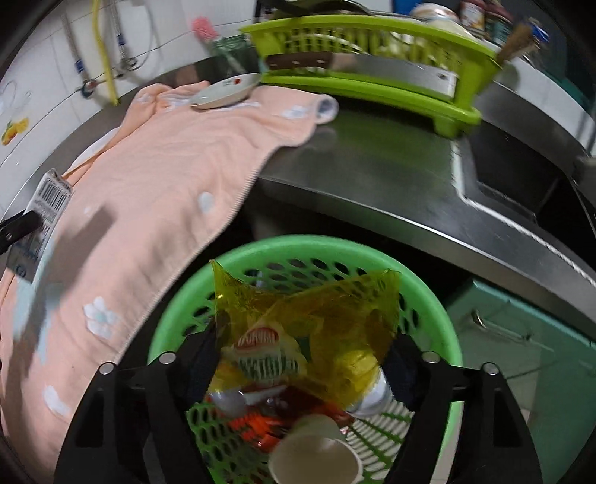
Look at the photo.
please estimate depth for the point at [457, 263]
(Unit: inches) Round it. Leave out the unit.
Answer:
7
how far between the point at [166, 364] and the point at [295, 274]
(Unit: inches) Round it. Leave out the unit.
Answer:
8
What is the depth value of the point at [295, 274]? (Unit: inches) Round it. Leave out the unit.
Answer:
10
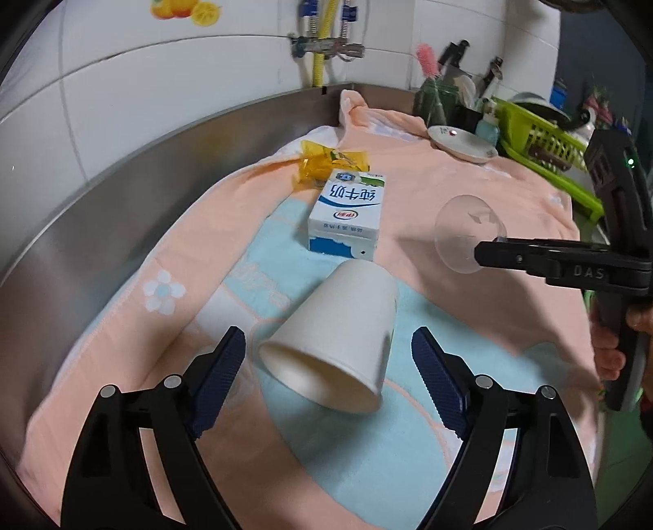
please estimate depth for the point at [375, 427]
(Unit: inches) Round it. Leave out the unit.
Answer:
5
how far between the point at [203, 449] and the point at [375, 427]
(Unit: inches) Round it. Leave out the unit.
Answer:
5
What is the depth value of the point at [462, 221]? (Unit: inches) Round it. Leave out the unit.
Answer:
7
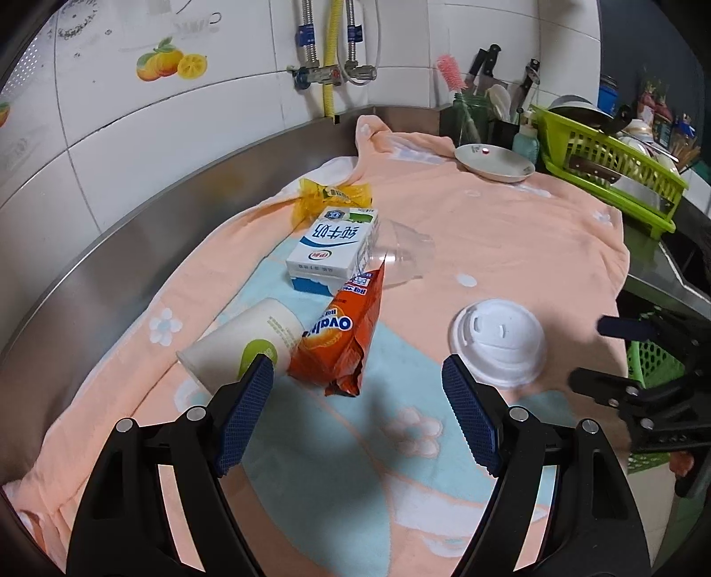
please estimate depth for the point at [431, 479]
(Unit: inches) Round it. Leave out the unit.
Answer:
6
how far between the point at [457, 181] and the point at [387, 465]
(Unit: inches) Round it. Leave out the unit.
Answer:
18
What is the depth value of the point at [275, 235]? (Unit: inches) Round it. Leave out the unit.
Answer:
13
